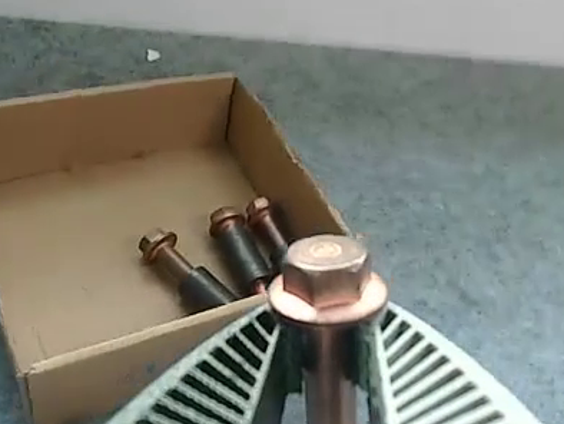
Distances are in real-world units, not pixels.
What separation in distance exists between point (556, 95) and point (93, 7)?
368 mm

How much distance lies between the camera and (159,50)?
1.492 feet

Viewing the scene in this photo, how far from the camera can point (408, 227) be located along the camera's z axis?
1.293 feet

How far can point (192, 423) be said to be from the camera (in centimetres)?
9.7

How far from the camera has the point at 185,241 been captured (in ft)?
1.15

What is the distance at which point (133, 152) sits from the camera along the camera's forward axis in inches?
14.74

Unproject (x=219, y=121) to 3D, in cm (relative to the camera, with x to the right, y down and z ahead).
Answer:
(-3.7, -5.4, 38.9)

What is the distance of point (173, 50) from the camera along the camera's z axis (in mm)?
458

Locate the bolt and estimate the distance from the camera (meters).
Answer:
(329,358), 0.112 meters

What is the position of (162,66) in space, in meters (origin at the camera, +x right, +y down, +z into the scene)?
(-0.080, -0.098, 0.444)

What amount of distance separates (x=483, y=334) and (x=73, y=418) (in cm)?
21.2

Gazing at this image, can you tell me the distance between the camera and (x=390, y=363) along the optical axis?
0.338 feet

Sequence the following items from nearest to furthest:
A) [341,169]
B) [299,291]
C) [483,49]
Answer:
[299,291] → [341,169] → [483,49]

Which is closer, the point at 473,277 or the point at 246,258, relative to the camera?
the point at 246,258

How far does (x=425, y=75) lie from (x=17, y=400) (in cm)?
37.2

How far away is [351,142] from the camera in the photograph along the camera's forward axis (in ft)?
1.43

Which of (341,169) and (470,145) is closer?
(341,169)

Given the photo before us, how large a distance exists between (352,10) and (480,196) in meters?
0.17
